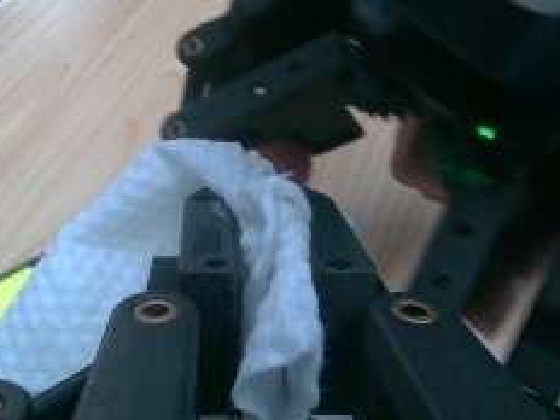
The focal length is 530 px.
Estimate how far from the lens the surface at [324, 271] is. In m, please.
0.079 m
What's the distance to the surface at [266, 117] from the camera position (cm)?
12.9 cm
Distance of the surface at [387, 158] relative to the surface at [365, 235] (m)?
0.047 m
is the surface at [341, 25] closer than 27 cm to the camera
Yes
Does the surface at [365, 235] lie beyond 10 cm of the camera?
Yes
